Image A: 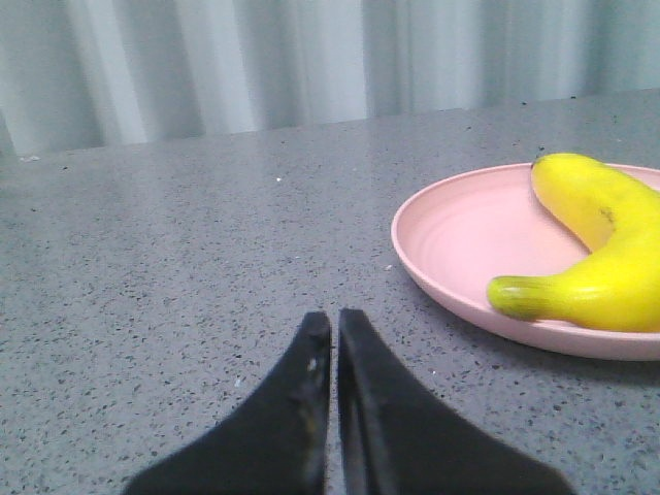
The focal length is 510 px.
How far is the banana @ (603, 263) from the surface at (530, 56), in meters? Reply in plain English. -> It comes to 0.517 meters.
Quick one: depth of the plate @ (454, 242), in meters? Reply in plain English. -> The depth is 0.323 meters.
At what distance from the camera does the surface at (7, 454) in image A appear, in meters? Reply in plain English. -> It's roughly 0.206 meters from the lens.
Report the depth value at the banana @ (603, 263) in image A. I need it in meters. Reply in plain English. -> Approximately 0.212 meters.
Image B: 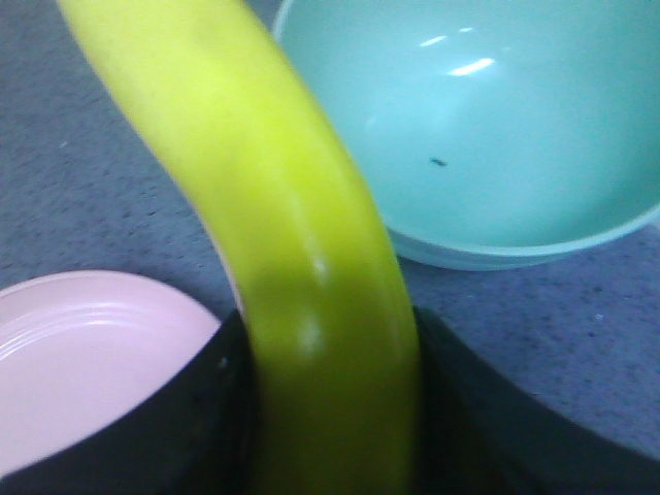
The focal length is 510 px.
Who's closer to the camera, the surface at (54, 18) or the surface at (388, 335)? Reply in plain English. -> I'd say the surface at (388, 335).
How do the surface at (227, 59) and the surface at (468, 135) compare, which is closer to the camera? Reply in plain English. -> I'd say the surface at (227, 59).
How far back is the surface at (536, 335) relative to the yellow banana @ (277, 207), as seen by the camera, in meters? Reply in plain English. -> 0.172 meters.
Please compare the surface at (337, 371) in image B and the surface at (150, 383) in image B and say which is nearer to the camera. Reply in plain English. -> It looks like the surface at (337, 371) in image B is nearer.
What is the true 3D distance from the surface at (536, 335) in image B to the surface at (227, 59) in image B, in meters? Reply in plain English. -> Just about 0.228 meters.
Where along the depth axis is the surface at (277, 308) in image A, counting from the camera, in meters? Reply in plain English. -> 0.282 meters.
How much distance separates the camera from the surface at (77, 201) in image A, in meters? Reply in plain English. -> The camera is 0.481 meters from the surface at (77, 201) in image A.
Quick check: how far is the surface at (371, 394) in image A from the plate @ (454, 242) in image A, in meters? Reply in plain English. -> 0.257 meters or so.
